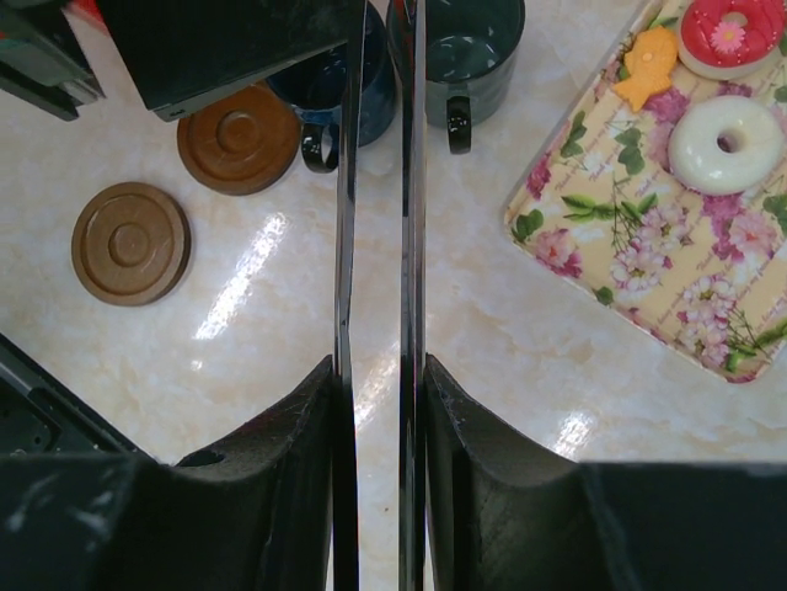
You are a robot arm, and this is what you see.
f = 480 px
If an object sitting exactly at the photo's centre swapped places with the floral tray near (686, 264), which way would the floral tray near (686, 264) move, left or right? left
To bring the fish-shaped pastry near (652, 58) to the middle of the view, should the viewport pan right or left? right
In a 1x2 grid whose cells are indexed by decreasing x, which cell contains the fish-shaped pastry near (652, 58), column 0 or column 1? column 0
